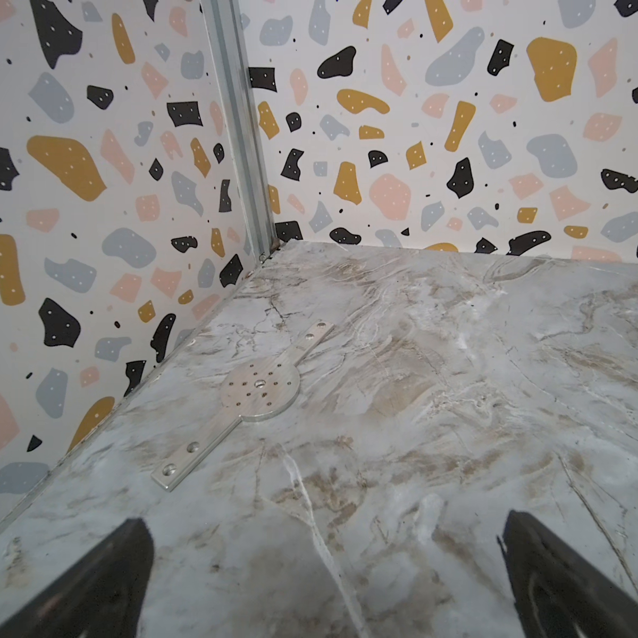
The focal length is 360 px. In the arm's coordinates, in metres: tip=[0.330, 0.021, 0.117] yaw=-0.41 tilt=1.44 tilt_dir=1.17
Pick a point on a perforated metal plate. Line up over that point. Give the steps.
Perforated metal plate: at (262, 384)
Going straight down, the gripper lands: below the picture
Offset right in the picture ≈ -0.060 m
Offset up in the picture ≈ 0.183 m
Picture right, in the arm's axes = (cos(yaw), sin(yaw)) = (cos(-0.41), sin(-0.41)) = (0.917, -0.399)
Picture up, in the arm's axes = (-sin(yaw), cos(yaw)) = (0.399, 0.917)
Move = offset right × picture right + offset up × picture up = -0.060 × (0.917, -0.399) + 0.183 × (0.399, 0.917) = (0.018, 0.192) m
New position = tip + move = (0.330, 0.021) + (0.018, 0.192) = (0.348, 0.213) m
Length of the move = √(0.018² + 0.192²) = 0.193 m
Lined up to begin with (within 0.02 m)? 0.193 ≥ 0.02, so no
